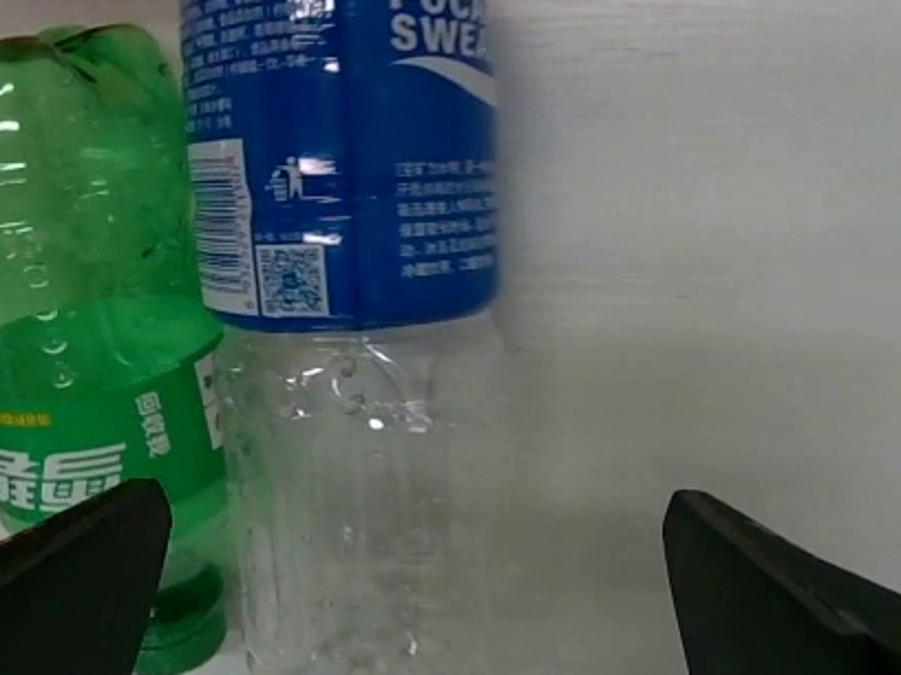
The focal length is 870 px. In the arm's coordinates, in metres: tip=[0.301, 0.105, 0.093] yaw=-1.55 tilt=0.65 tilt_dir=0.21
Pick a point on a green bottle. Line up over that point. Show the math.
Green bottle: pixel (25, 155)
Spot straight below the gripper: (471, 403)
Gap right in the picture ≈ -0.078 m
Gap up in the picture ≈ 0.060 m
Picture right, in the arm's axes = (cos(yaw), sin(yaw)) = (cos(-1.55), sin(-1.55)) = (0.021, -1.000)
Picture up, in the arm's axes = (-sin(yaw), cos(yaw)) = (1.000, 0.021)
Move = gap right × picture right + gap up × picture up = -0.078 × (0.021, -1.000) + 0.060 × (1.000, 0.021) = (0.058, 0.079) m
New position = tip + move = (0.301, 0.105) + (0.058, 0.079) = (0.359, 0.184) m
Distance to move = √(0.058² + 0.079²) = 0.098 m
Lined up before the move (within 0.02 m)? 0.098 ≥ 0.02, so no
